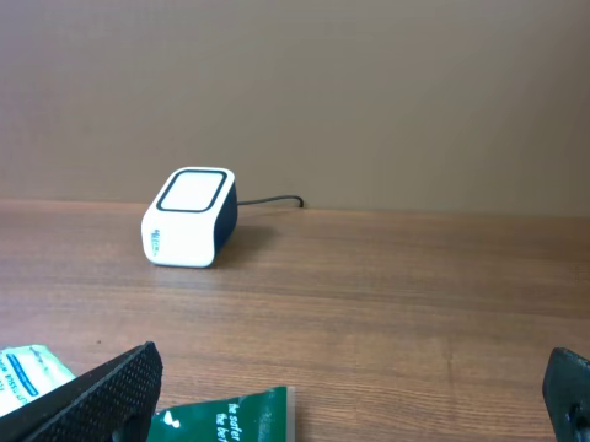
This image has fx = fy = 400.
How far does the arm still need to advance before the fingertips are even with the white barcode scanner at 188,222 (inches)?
That'd be 13.4 in.
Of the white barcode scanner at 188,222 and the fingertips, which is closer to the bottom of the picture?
The fingertips are nearer the bottom of the picture than the white barcode scanner at 188,222.
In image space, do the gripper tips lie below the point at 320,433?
No.
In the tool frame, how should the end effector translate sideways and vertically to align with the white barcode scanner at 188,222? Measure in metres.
It's 0.190 m left and 0.121 m down.
